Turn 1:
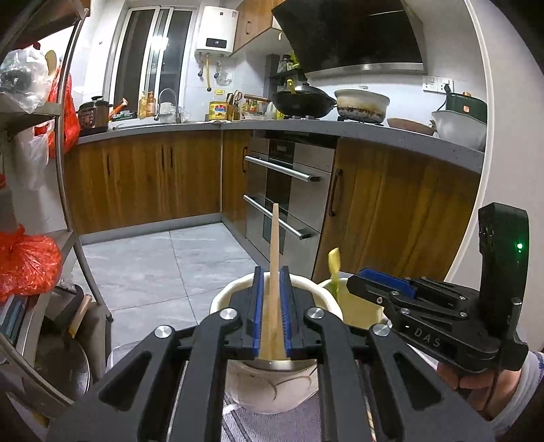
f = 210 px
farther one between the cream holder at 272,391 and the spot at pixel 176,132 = the spot at pixel 176,132
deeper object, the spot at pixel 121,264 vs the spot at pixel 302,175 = the spot at pixel 121,264
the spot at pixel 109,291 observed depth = 0.831 meters
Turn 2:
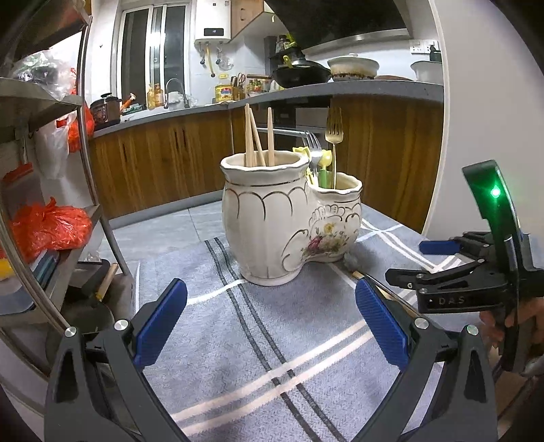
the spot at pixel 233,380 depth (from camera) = 0.129 meters
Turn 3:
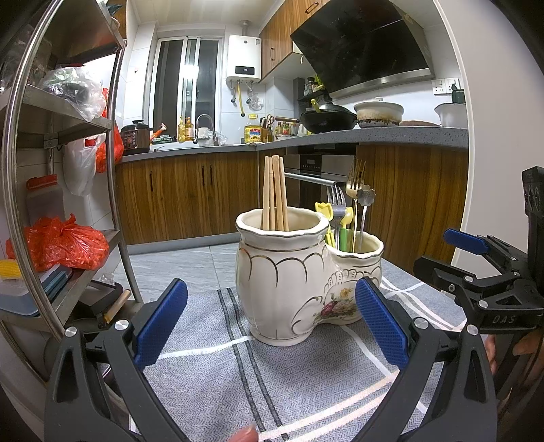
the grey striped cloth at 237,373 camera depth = 0.160 meters
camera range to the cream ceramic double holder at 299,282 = 0.164 meters
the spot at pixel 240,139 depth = 1.989 meters
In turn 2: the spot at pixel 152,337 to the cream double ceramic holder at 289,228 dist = 0.142 meters
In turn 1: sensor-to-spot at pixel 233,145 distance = 1.263 meters
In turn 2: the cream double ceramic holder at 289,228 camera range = 0.185 meters
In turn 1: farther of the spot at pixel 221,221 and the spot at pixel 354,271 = the spot at pixel 221,221
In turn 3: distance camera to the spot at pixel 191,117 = 1.894 meters
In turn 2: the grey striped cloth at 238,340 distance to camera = 0.165 meters
